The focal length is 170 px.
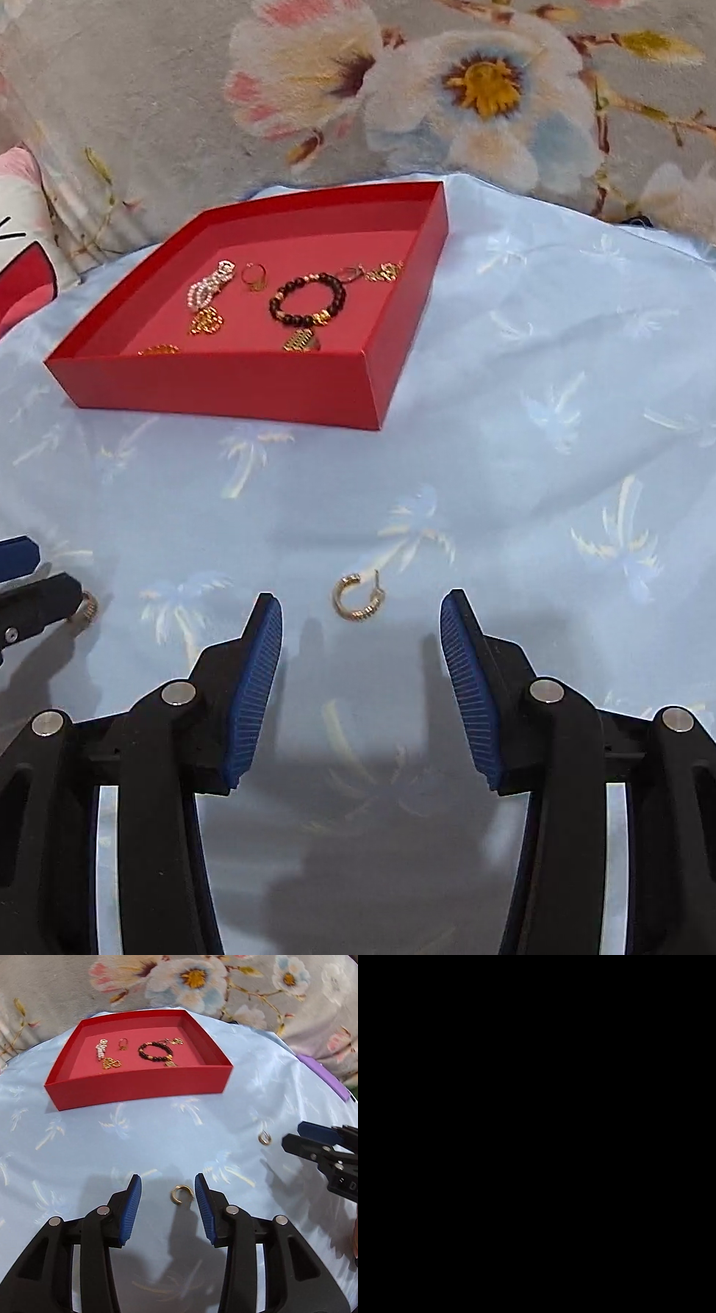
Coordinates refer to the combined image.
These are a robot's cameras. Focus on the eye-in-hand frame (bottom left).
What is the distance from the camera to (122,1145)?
164mm

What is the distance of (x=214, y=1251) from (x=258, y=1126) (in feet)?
0.514

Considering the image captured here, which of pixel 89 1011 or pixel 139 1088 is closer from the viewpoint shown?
pixel 139 1088

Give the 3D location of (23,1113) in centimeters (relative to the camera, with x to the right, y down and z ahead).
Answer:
(-23.6, -3.1, 17.7)

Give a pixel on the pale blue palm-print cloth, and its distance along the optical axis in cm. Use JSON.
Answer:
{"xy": [140, 1142], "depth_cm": 16.9}

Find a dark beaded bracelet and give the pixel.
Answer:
(155, 1052)

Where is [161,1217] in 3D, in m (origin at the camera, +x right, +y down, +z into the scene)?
(-0.013, 0.066, 0.123)

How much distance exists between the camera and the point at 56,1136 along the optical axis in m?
0.160

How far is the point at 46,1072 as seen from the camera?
0.241 meters

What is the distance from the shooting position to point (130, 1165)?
0.495 feet

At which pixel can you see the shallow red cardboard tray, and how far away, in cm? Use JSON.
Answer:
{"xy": [140, 1092], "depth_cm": 20.4}

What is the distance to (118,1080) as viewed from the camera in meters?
0.179

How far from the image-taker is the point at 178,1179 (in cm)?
14.7

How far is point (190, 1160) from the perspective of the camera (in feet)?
0.529

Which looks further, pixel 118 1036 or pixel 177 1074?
pixel 118 1036

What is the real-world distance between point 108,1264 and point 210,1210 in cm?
5.4

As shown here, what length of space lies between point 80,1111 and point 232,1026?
42.4 cm

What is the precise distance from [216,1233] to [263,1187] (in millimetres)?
108

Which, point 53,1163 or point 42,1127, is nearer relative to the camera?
point 53,1163

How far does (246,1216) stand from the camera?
6.9 cm
